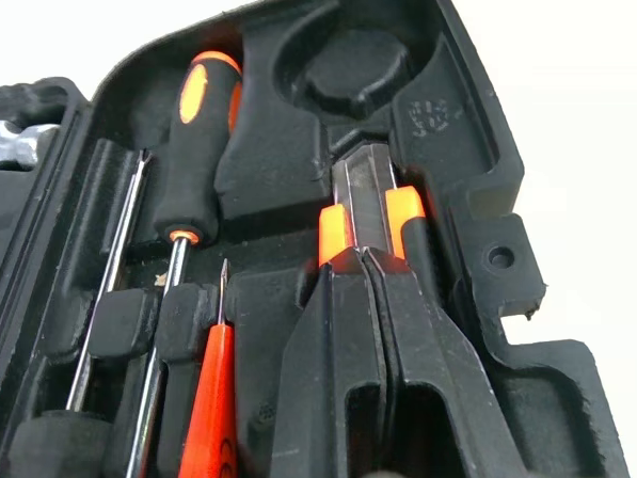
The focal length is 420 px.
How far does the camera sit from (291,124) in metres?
0.129

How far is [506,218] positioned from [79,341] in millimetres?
115

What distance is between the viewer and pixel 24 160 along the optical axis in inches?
6.60

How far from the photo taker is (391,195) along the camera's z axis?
10.5cm

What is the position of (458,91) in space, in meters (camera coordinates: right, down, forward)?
(0.039, -0.041, 0.116)

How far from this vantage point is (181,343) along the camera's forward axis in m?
0.103

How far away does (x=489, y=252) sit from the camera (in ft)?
0.289

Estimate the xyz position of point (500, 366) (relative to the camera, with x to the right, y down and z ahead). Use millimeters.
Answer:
(34, 23, 76)

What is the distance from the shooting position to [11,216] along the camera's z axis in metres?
0.146

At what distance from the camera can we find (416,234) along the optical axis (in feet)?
0.323

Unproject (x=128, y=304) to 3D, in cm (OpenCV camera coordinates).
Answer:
(-5.1, 1.8, 11.4)

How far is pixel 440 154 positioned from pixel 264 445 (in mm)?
80

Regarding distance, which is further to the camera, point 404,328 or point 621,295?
point 621,295

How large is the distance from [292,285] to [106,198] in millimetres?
85

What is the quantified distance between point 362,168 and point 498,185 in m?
0.037

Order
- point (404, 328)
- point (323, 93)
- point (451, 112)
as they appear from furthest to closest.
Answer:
point (323, 93) > point (451, 112) > point (404, 328)

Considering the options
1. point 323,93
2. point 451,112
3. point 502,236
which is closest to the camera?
point 502,236

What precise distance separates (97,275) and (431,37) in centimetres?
13.1

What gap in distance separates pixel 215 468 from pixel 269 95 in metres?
0.108

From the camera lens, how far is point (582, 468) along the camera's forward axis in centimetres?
6.9

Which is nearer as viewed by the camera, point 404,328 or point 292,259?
point 404,328

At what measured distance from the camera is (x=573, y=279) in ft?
0.332

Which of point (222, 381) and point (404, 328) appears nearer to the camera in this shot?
point (404, 328)
